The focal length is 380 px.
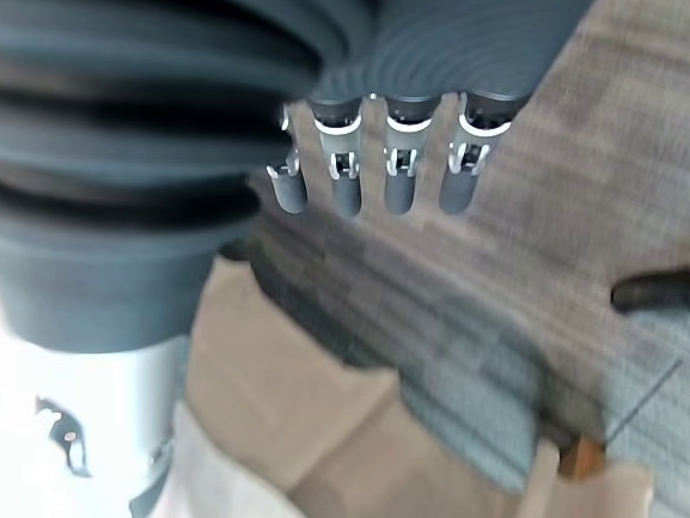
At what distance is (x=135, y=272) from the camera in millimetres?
63

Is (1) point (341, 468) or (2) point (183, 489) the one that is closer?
(2) point (183, 489)

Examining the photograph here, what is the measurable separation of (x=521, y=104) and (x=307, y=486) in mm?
340

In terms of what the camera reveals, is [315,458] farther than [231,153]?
Yes

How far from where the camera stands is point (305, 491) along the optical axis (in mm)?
325

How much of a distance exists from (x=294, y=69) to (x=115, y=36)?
2.6 centimetres

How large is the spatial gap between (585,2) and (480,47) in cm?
1.9

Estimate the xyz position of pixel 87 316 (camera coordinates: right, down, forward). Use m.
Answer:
(-0.045, 0.010, 0.065)

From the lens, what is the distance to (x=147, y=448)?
86mm

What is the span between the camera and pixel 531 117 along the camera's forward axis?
1.552 ft

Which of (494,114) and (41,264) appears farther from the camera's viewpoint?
(494,114)

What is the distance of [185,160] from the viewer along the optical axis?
0.06 meters

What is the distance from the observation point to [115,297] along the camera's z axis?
0.06 m

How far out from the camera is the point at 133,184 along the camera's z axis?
0.187 ft

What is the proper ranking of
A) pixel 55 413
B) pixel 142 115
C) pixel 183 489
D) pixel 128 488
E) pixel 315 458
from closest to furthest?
pixel 142 115, pixel 55 413, pixel 128 488, pixel 183 489, pixel 315 458

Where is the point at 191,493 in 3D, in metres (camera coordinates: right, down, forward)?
(-0.119, 0.183, 0.288)

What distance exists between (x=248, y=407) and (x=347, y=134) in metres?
0.31

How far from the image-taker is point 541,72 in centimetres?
9.2

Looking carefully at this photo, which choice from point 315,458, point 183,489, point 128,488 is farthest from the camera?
point 315,458

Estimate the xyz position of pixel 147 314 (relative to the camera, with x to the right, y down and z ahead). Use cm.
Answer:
(-3.6, 1.0, 6.9)

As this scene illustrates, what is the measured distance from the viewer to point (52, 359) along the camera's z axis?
70 millimetres

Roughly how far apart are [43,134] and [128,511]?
10.9cm

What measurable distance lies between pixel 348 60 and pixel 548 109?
1.562 ft
